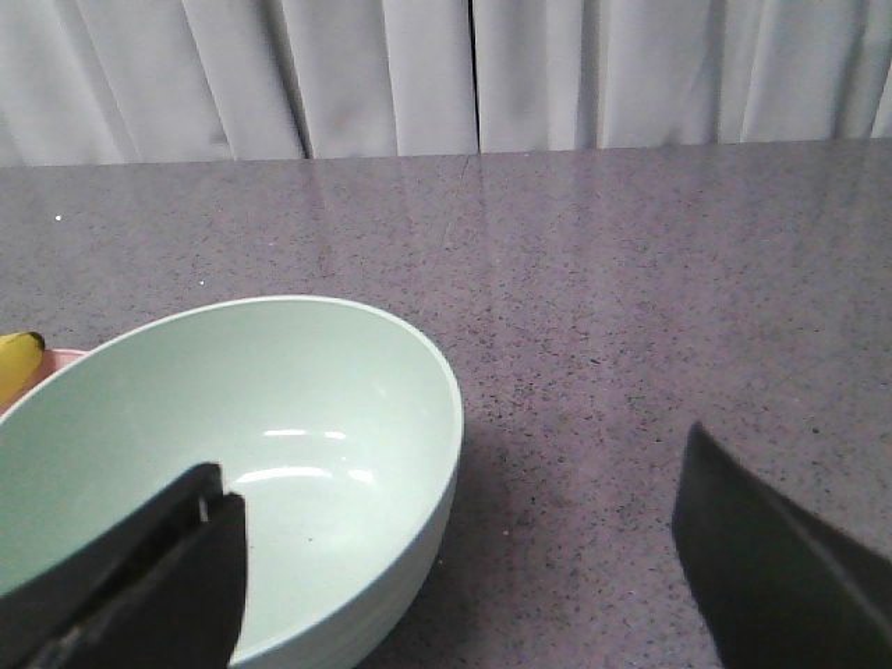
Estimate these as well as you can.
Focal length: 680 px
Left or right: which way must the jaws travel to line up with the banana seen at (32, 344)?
left
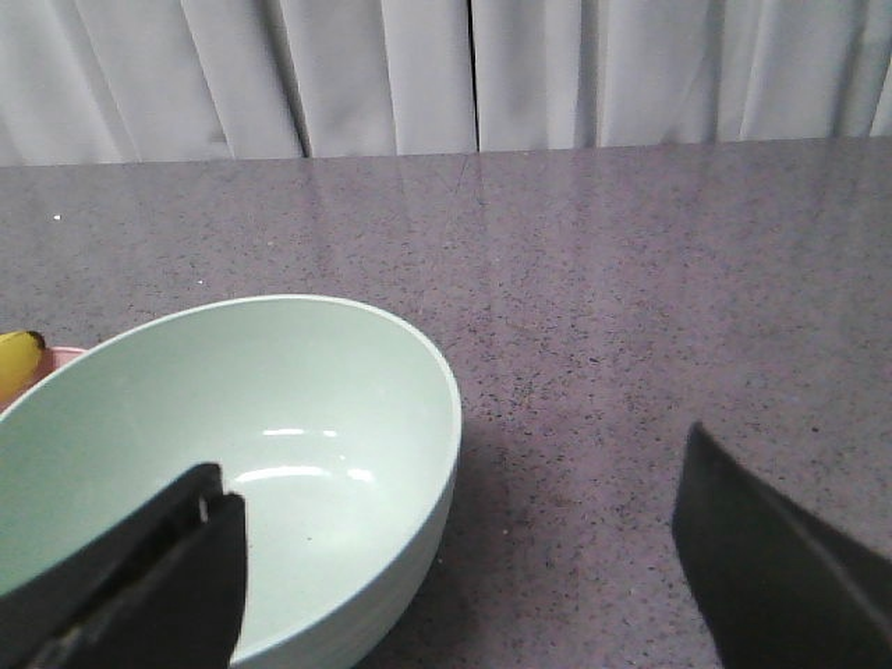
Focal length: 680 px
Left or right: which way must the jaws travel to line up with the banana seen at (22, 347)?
left
